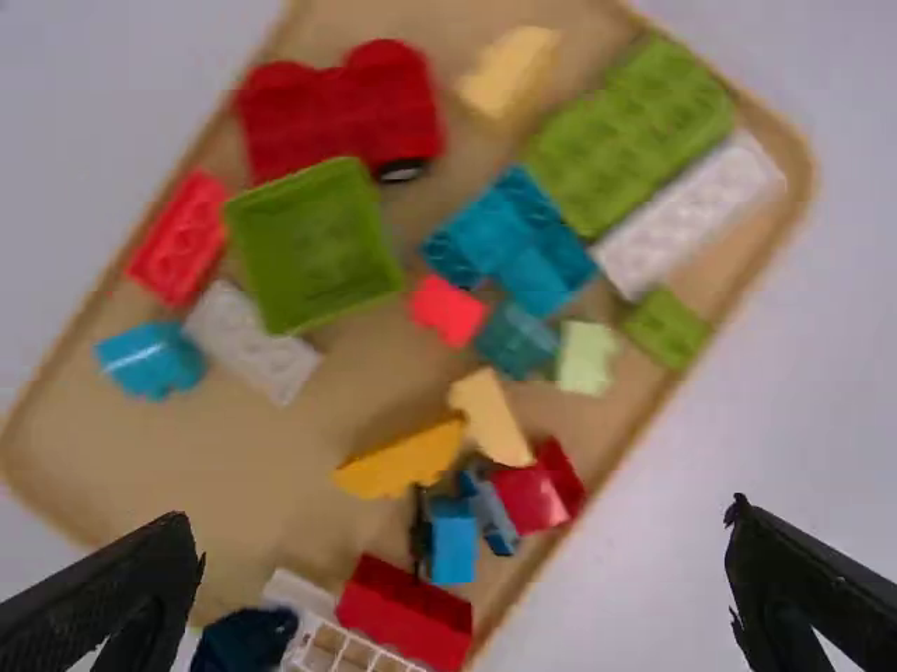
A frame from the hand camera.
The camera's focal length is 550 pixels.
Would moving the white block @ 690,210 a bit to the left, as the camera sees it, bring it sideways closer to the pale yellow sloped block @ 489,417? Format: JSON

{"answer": "yes"}

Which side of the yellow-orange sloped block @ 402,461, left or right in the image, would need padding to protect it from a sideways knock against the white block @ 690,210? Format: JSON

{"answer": "right"}

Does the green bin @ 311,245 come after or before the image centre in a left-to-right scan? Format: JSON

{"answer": "before"}

